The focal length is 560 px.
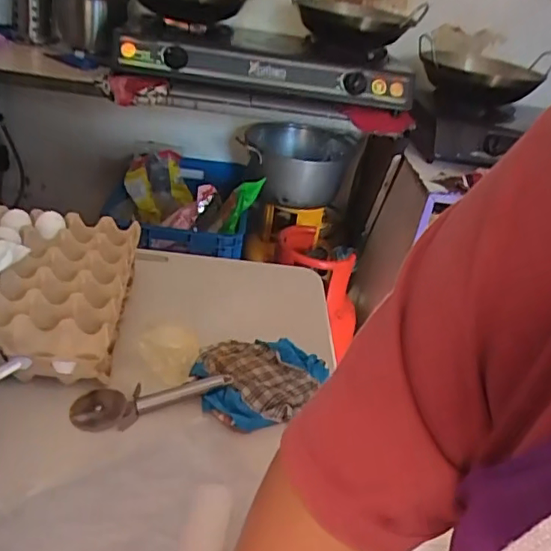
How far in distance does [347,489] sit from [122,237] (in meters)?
0.61

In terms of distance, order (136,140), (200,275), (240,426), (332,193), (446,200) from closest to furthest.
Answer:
(240,426), (200,275), (446,200), (136,140), (332,193)

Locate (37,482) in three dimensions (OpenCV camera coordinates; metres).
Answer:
(-0.234, 0.204, 0.552)

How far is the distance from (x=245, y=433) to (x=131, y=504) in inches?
5.85

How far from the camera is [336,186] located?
5.604 ft

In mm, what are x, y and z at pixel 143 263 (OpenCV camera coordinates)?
(-216, -19, 918)

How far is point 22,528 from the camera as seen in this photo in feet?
1.67

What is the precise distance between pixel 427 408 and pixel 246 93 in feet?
3.71

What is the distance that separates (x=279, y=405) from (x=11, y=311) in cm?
33.1

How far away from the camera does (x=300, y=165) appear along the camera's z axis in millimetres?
1542

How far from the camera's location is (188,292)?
959 millimetres

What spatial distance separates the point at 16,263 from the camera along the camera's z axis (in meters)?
0.71

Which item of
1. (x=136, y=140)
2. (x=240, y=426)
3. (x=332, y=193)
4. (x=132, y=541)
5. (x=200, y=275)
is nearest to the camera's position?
(x=132, y=541)

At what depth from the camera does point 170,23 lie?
1.30 metres

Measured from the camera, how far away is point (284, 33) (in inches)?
54.82

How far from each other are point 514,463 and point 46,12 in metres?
1.56

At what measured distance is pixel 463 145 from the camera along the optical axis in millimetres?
1318

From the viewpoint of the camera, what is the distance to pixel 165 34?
4.177ft

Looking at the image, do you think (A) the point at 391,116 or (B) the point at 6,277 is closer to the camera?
(B) the point at 6,277

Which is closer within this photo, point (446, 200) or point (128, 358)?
point (128, 358)

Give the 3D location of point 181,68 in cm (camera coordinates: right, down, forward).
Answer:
(-20.7, -45.6, 123.7)

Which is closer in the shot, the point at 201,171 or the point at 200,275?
the point at 200,275

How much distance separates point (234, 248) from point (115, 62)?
0.52 m
